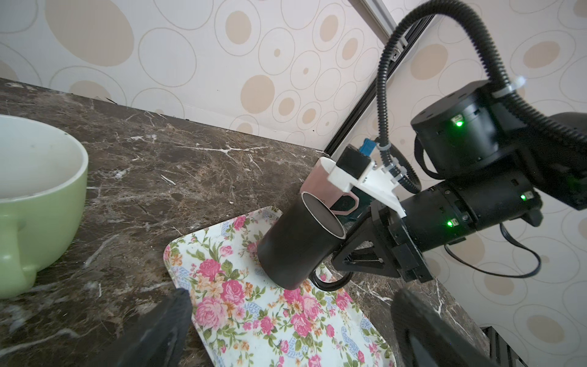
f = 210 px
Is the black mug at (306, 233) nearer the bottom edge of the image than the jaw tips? No.
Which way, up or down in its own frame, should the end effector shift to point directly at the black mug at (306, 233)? Move the gripper down.
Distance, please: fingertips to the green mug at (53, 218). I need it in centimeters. The gap is 18.1 centimeters.
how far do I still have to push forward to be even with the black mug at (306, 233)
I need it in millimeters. Roughly 133 millimeters ahead of the tips.
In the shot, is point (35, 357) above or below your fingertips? Point (35, 357) appears below the fingertips in the shot.
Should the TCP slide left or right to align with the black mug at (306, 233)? The black mug at (306, 233)? right.
